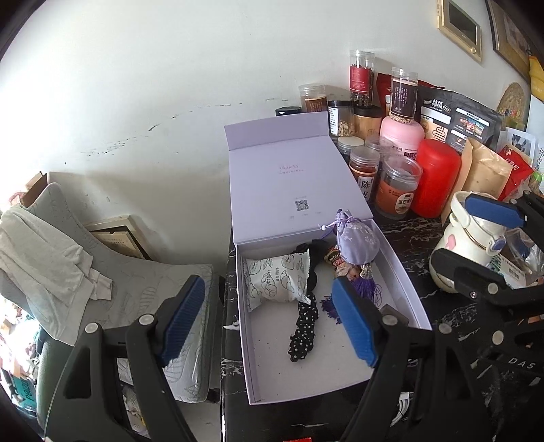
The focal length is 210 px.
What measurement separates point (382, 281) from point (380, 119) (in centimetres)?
35.6

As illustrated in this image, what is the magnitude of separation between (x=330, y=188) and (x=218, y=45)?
0.40 meters

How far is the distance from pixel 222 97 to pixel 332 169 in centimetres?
30.6

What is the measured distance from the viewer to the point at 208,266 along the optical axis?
2.339 feet

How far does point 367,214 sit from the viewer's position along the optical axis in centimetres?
31.5

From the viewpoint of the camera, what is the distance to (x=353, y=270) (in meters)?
0.27

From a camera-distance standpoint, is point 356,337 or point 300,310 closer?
point 356,337

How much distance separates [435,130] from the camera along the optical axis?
33.4 centimetres

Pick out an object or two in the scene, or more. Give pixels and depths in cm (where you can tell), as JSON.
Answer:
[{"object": "white character mug", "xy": [458, 238]}, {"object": "open lavender gift box", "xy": [404, 292], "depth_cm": 23.4}, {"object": "white printed snack packet", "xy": [277, 280], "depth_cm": 26.0}, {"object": "black polka-dot scrunchie", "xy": [302, 332], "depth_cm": 23.1}, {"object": "purple sachet", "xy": [357, 238], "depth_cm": 24.9}, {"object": "small candy wrapper", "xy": [335, 258]}]

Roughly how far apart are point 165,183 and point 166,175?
3.2cm

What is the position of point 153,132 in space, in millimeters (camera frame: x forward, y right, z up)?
(467, -310, 233)

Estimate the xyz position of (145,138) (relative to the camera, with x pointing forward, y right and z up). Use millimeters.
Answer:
(476, -341, 222)

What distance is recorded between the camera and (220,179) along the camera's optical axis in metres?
0.58

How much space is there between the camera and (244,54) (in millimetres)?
359

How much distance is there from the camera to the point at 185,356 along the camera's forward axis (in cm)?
47.0

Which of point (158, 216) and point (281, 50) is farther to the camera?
point (158, 216)

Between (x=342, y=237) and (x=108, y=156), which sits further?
(x=108, y=156)

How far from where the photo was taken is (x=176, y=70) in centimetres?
36.7
